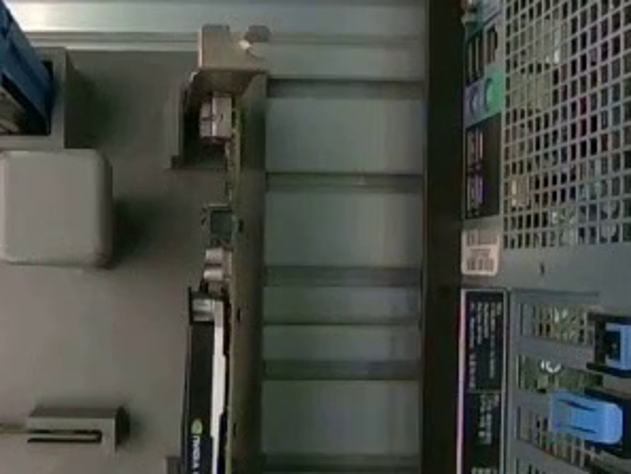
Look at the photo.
1. I need to know if the spot at pixel (423, 194) is closer than 6 in to the camera. (yes/no)
no
2. Can you tell how far the spot at pixel (534, 66) is from the camera?
11.5 in
3. Say which is nearer to the lens: the spot at pixel (134, 239) or the spot at pixel (45, 213).
the spot at pixel (45, 213)
4. Guess how far the spot at pixel (413, 271) is from the lens.
14.5 in
5. Estimate the real-world distance between the spot at pixel (105, 319) and the spot at pixel (423, 194).
5.6 in
6. Not the pixel distance, the real one: how far is the spot at pixel (134, 239) from the spot at pixel (534, 66)?
6.5 in
7. Report the depth value at the spot at pixel (466, 366).
13.9 in
8. Depth to the spot at pixel (105, 319), please.
13.5 in
